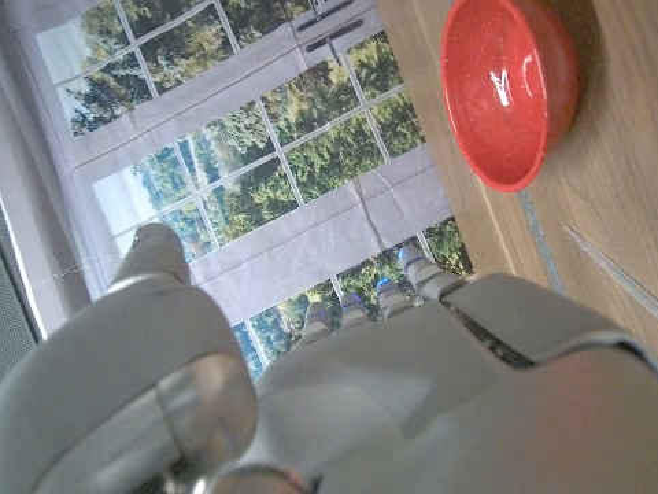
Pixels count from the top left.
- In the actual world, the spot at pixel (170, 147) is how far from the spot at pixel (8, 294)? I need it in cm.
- Roughly 103.7 centimeters.
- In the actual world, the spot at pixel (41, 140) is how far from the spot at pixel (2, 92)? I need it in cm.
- Roughly 12.1 centimeters.
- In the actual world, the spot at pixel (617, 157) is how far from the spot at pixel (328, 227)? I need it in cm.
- Roughly 46.8 centimeters.
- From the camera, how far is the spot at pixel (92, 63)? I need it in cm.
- The spot at pixel (92, 63) sits about 69.5 centimeters away.
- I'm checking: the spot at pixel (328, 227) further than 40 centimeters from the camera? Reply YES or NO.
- YES
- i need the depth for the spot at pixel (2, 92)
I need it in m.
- About 0.696 meters from the camera.
